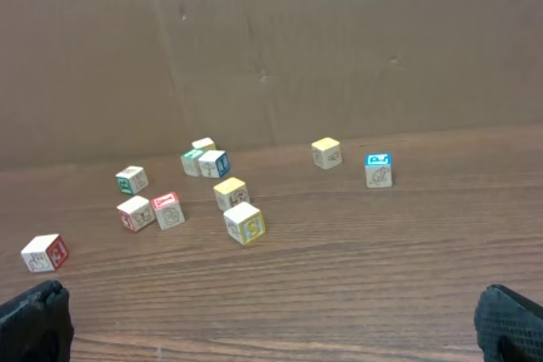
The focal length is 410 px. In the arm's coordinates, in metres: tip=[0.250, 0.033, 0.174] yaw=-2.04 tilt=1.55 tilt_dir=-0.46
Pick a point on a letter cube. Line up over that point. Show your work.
Letter cube: at (243, 217)
Where the gripper would land: below the picture
Gap right in the picture ~ -0.074 m
Gap up in the picture ~ 0.285 m
Picture right, in the arm's axes = (cos(yaw), sin(yaw)) = (cos(-2.04), sin(-2.04)) = (-0.452, -0.892)
Picture up, in the arm's axes = (-sin(yaw), cos(yaw)) = (0.892, -0.452)
Move = gap right * picture right + gap up * picture up = -0.074 * (-0.452, -0.892) + 0.285 * (0.892, -0.452) = (0.288, -0.063) m
Goal = tip + move = (0.250, 0.033) + (0.288, -0.063) = (0.538, -0.030) m
Distance to move = sqrt(0.288**2 + (-0.063)**2) = 0.295 m
Lined up before moving (within 0.02 m)? 0.295 >= 0.02, so no
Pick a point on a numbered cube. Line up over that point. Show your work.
Numbered cube: at (45, 252)
Where the gripper would land: below the picture
Gap right in the picture ~ -0.296 m
Gap up in the picture ~ 0.278 m
Picture right, in the arm's axes = (cos(yaw), sin(yaw)) = (cos(-2.04), sin(-2.04)) = (-0.452, -0.892)
Picture up, in the arm's axes = (-sin(yaw), cos(yaw)) = (0.892, -0.452)
Move = gap right * picture right + gap up * picture up = -0.296 * (-0.452, -0.892) + 0.278 * (0.892, -0.452) = (0.382, 0.138) m
Goal = tip + move = (0.250, 0.033) + (0.382, 0.138) = (0.632, 0.171) m
Distance to move = sqrt(0.382**2 + 0.138**2) = 0.406 m
Lined up before moving (within 0.02 m)? 0.406 >= 0.02, so no
